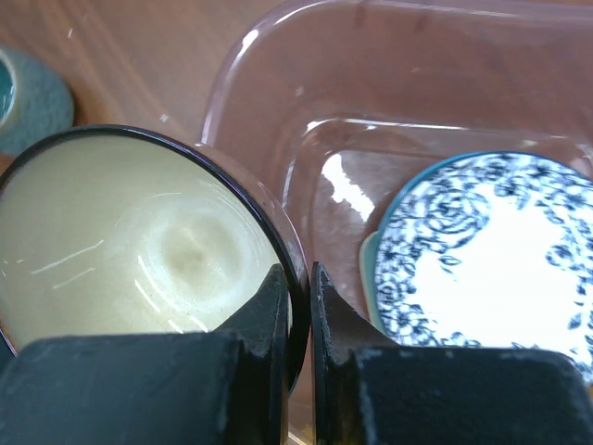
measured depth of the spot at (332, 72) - 32 centimeters
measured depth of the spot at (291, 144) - 40 centimeters
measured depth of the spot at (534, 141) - 38 centimeters
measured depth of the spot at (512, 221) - 32 centimeters
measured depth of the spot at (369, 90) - 39 centimeters
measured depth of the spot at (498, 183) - 31 centimeters
